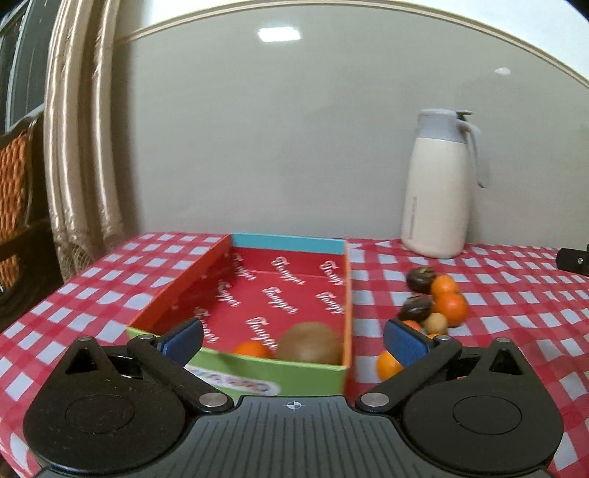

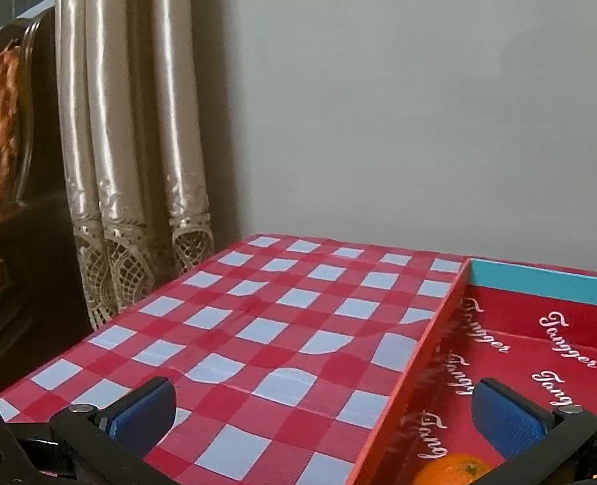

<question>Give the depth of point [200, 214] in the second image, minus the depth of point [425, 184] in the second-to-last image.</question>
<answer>7.9 inches</answer>
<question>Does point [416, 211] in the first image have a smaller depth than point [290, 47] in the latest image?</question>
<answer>yes</answer>
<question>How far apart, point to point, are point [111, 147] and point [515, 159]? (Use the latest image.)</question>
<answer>19.5 inches</answer>
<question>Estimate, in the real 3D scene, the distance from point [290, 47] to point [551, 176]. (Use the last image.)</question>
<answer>14.3 inches</answer>
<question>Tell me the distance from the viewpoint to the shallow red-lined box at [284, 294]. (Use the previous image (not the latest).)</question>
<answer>13.6 inches</answer>
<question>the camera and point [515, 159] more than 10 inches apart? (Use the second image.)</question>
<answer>yes</answer>
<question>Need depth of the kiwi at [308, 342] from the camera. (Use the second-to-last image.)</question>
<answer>7.6 inches</answer>
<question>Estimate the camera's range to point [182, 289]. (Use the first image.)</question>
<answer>10.5 inches</answer>
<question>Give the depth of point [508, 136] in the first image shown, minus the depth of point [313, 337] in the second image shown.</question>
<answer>4.6 inches</answer>
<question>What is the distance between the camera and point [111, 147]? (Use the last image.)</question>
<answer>21.3 inches</answer>
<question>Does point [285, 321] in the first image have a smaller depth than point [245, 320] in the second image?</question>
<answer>yes</answer>
